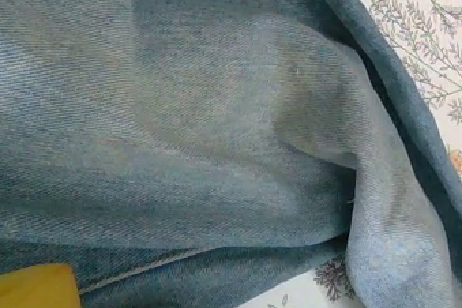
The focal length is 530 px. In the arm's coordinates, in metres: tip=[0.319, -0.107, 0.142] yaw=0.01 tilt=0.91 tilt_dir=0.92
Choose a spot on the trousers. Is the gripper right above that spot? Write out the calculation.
Trousers: at (119, 37)
Spot straight below the gripper: (97, 254)
Gap right in the image ≈ 0.003 m
Gap up in the image ≈ 0.076 m
Image right, in the arm's axes = (cos(yaw), sin(yaw)) = (cos(0.01), sin(0.01)) = (1.000, 0.010)
Image up, in the arm's axes = (-sin(yaw), cos(yaw)) = (-0.010, 1.000)
Move = gap right × image right + gap up × image up = 0.003 × (1.000, 0.010) + 0.076 × (-0.010, 1.000) = (0.002, 0.076) m
Goal = tip + move = (0.319, -0.107) + (0.002, 0.076) = (0.321, -0.031) m
Distance to move = √(0.002² + 0.076²) = 0.076 m
Lined up (within 0.02 m)? 0.076 ≥ 0.02, so no
